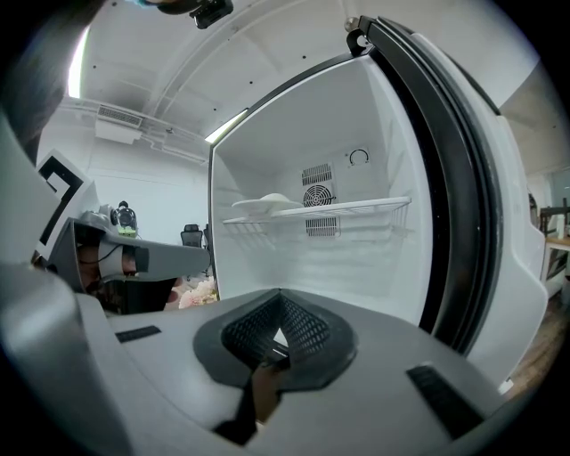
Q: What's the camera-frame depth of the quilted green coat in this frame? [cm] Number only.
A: No quilted green coat visible
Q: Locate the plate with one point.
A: (268, 204)
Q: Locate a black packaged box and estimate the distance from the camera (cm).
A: Black packaged box not found
